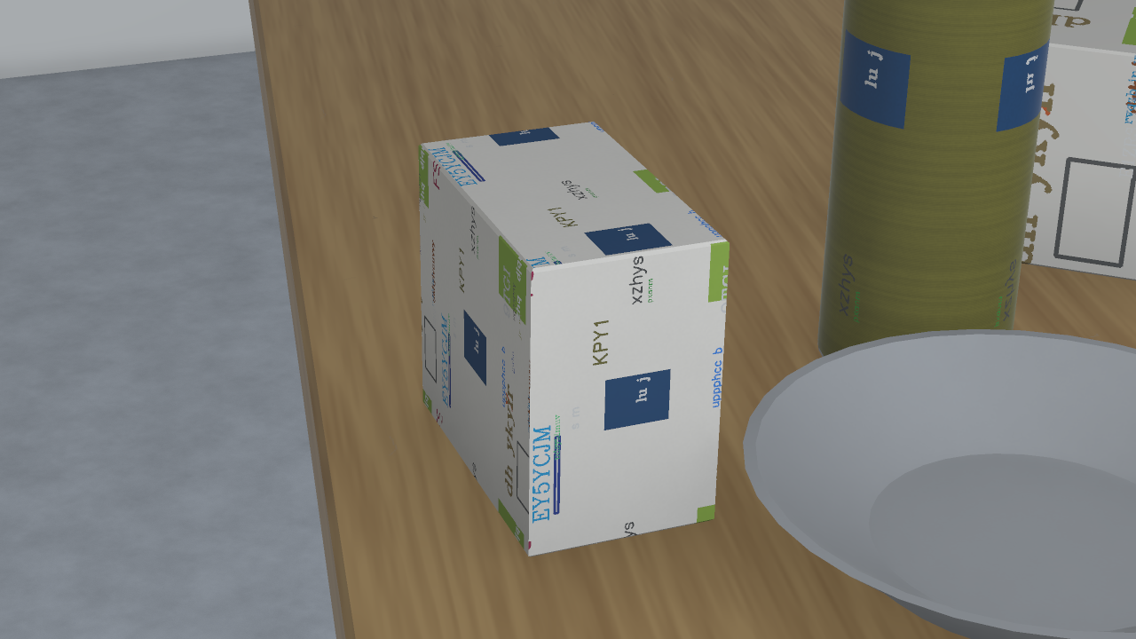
[request] Depth reading at the box seen at (571, 334), in millimeters? Roughly is fine.
[reply] 459 millimeters
[request] If I'm looking through this camera, how far away is point (917, 612), in millimeters? Roughly is fine.
[reply] 455 millimeters
[request] Is point (332, 626) less than 3000 millimeters out from the lens? (yes/no)
[reply] yes
[request] farther from camera: point (1066, 265) or point (486, 26)?
[reply] point (486, 26)
[request] Roughly how far is the box seen at (571, 334) from point (332, 626) in the actual scene, in millimeters? Roughly is fine.
[reply] 1359 millimeters
